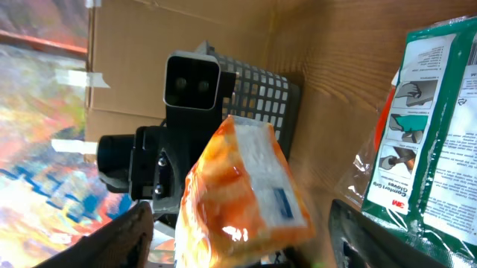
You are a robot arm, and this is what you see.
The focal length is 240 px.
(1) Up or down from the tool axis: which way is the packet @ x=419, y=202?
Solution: Down.
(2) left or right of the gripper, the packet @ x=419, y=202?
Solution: right
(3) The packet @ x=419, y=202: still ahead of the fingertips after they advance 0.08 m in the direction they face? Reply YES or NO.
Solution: YES.
